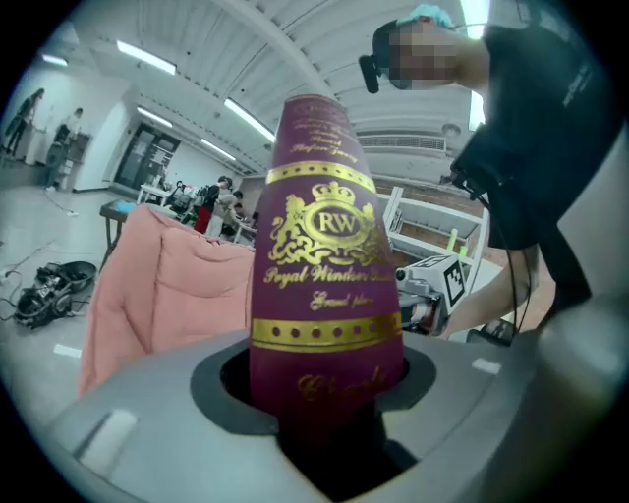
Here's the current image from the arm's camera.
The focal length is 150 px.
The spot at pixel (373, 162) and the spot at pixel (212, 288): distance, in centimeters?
255.6 cm
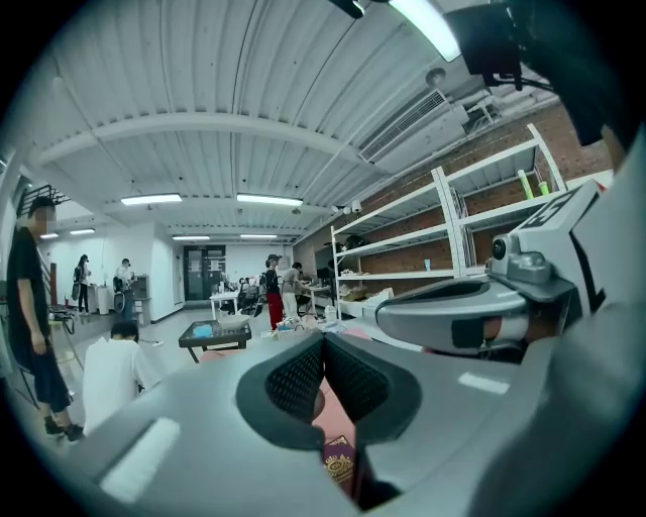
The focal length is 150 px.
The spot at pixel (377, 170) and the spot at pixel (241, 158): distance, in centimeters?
210.8 cm
